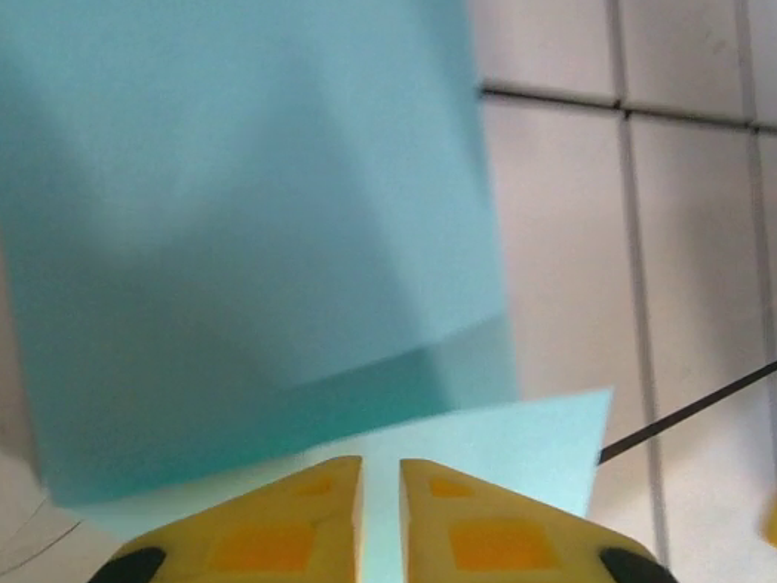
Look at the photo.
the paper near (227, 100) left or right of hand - left
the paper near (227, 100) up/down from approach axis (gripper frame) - up 5.4 cm
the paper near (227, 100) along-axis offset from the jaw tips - 3.6 cm
